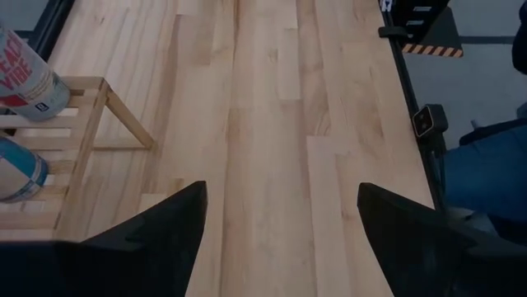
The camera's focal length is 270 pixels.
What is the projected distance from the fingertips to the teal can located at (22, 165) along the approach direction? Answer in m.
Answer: Roughly 0.119 m ahead of the tips.
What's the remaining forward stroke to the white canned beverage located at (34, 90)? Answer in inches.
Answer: Approximately 6.6 in.
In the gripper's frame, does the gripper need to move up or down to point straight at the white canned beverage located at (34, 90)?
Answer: Move the gripper up.
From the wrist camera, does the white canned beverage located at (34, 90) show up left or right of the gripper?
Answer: The white canned beverage located at (34, 90)? left.
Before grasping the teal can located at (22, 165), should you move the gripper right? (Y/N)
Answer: N
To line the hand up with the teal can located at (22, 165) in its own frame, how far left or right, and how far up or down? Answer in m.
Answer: Shift 0.226 m to the left and 0.037 m down.
